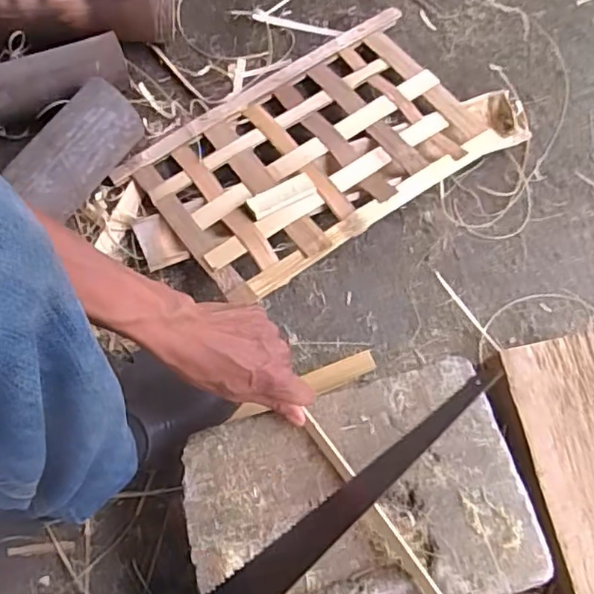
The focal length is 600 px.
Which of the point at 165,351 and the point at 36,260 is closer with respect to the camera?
the point at 36,260

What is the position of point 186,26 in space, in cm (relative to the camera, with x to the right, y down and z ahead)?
(-13.9, -33.4, 72.7)

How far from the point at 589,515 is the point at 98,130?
1.941 feet

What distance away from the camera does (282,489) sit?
1.655 ft

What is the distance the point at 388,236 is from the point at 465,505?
0.980 feet

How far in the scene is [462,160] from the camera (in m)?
0.67

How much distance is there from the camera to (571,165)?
2.418 feet

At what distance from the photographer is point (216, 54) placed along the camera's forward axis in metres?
0.72

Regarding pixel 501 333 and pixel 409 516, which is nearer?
pixel 409 516

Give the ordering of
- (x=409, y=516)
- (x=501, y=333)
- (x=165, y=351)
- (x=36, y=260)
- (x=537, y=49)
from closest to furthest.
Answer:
(x=36, y=260), (x=165, y=351), (x=409, y=516), (x=501, y=333), (x=537, y=49)

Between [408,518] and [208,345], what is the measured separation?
0.23m

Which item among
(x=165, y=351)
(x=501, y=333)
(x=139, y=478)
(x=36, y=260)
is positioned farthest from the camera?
(x=501, y=333)

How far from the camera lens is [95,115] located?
23.15 inches

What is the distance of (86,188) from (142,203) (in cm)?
7.0

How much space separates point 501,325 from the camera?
2.205ft

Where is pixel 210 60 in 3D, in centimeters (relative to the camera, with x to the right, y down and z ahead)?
(-10.9, -28.7, 71.7)

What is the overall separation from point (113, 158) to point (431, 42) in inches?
16.60

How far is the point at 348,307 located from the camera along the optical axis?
66.1 cm

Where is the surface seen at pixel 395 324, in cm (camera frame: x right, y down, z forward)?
(10.2, 3.0, 66.2)

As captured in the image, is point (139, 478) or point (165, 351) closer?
point (165, 351)

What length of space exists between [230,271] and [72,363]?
364 millimetres

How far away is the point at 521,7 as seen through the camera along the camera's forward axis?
2.603 ft

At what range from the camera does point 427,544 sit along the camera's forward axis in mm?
508
